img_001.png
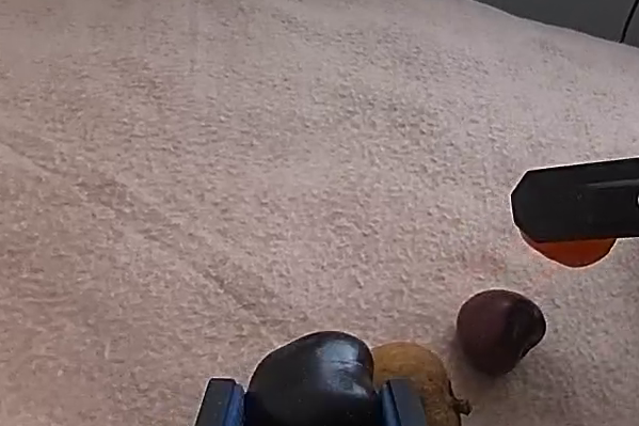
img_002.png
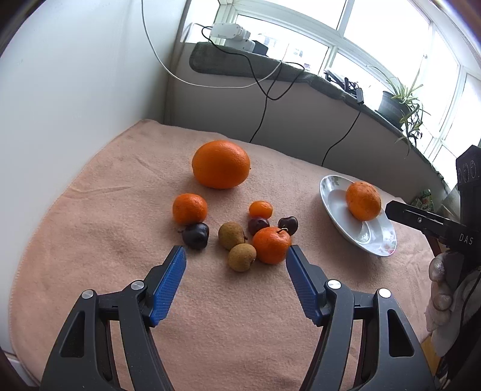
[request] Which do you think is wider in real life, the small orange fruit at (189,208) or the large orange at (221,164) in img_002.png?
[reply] the large orange
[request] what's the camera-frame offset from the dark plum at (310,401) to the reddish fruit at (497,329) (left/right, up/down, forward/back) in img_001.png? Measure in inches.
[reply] 2.0 inches to the right, 0.1 inches up, 2.3 inches forward
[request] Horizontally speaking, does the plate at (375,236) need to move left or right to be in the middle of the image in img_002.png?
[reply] left
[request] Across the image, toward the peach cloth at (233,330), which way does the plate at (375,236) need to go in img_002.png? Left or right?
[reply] left
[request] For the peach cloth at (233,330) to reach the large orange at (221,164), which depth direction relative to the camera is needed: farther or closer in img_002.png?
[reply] farther
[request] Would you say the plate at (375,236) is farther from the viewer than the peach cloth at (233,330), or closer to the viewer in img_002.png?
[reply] farther
